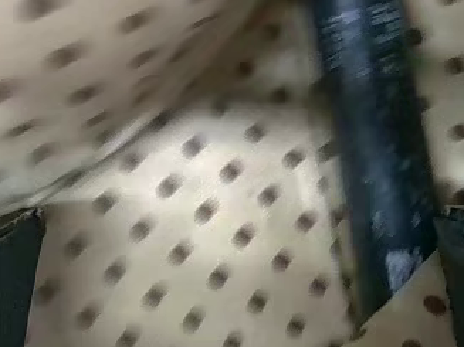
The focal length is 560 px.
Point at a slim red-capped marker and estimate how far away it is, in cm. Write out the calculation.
Pixel: (373, 119)
Edge pixels: (323, 80), (412, 65)
Size in pixels = √((412 - 323)² + (80 - 65)²) = 90 px
Actual size ≈ 1.5 cm
Distance from the camera = focal length · actual size / size in pixels = 560 · 1.5 / 90 = 9.3 cm
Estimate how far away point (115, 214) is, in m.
0.109
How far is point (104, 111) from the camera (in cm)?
9.4
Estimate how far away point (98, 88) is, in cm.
8.6
